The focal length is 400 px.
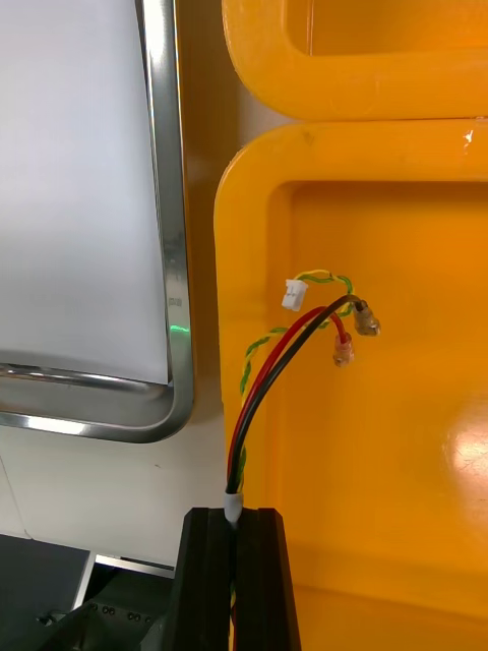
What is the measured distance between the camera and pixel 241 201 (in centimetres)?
12.2

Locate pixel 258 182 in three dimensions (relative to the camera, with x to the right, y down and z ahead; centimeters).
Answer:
(0.7, -4.2, 11.8)

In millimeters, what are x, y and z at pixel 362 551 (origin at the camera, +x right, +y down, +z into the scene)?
(81, 145, 255)

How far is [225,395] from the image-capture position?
0.507 feet

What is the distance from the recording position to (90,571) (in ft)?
1.724

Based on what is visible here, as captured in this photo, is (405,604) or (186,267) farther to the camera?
(405,604)

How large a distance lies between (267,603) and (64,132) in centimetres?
20.1

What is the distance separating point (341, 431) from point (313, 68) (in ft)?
0.586

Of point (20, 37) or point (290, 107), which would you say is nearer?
point (290, 107)

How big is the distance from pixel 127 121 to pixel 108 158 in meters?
0.019

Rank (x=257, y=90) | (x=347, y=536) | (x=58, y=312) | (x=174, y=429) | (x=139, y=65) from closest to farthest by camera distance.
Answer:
(x=257, y=90)
(x=139, y=65)
(x=174, y=429)
(x=58, y=312)
(x=347, y=536)

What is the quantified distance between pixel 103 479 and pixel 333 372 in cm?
18.1

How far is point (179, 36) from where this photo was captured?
0.142m

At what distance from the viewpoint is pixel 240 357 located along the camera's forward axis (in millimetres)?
146

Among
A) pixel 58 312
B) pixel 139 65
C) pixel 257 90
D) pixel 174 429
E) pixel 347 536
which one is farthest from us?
pixel 347 536

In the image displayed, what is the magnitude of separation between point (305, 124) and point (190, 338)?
0.350 feet

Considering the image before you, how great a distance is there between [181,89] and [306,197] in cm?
6.8

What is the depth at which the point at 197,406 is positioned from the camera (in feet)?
0.785

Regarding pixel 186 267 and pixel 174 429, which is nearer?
pixel 186 267

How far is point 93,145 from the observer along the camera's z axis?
187 mm

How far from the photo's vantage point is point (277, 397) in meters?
0.214

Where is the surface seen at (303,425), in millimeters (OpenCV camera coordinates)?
(38, 57, 226)

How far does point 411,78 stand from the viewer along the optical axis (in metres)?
0.098
